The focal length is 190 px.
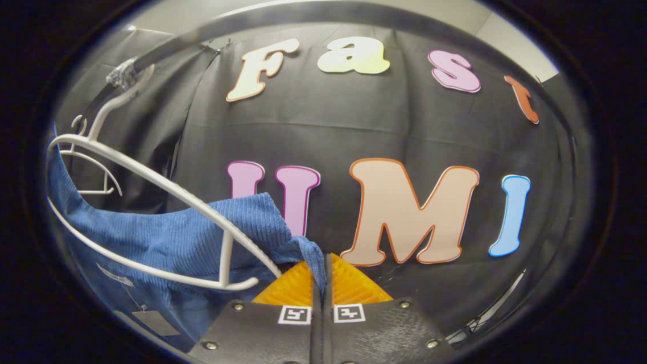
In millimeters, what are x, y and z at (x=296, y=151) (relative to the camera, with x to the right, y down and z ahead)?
(-71, -92, 468)

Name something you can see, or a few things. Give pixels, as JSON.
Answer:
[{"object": "blue garment", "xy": [183, 238]}]

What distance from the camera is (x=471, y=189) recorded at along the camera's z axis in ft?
1.20

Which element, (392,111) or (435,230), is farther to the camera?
(392,111)

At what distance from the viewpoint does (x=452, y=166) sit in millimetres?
382

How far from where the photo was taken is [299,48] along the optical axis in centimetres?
52.6

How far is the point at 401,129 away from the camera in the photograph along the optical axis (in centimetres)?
42.3

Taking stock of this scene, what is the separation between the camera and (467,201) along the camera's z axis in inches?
14.39

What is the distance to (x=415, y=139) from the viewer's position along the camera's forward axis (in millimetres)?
413

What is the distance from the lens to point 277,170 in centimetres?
47.2

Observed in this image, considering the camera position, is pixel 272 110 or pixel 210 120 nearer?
pixel 272 110

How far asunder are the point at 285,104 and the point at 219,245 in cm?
49.3

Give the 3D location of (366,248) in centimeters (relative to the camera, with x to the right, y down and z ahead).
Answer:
(10.6, 18.7, 41.3)

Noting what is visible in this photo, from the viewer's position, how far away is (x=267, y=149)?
48.7 centimetres

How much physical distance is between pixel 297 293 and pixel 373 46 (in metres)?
0.77

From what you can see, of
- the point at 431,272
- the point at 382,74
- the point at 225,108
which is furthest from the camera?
the point at 225,108

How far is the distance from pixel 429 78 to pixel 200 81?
0.99 meters

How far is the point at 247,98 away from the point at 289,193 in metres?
0.41
